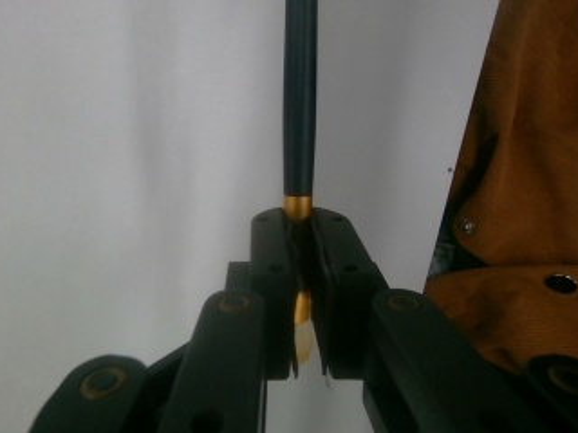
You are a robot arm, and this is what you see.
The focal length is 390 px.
> The surface at 515,284 or the surface at 465,44, farther from camera? Answer in a sentence.
The farther one is the surface at 515,284.
> How far away from the viewer does the surface at 112,338 sit? No need to be exact. Tell me briefly.
6 inches.
> Has the pen @ 298,109 got more than 4.5 inches of space between it and the camera?
no
> Figure out whether the surface at 506,125 or the surface at 268,65 is nearer the camera. Answer in a sentence.
I'd say the surface at 268,65.
> The surface at 309,82 or the surface at 503,100, which one's closer? Answer in a sentence.
Pretty sure it's the surface at 309,82.
> How far is the surface at 112,338 from the pen @ 298,109? No need to be exact. Tell me briefly.
5 inches or so.
> The surface at 506,125 to the surface at 465,44, how far? No need to be exact. Tell me briefly.
Approximately 3 inches.
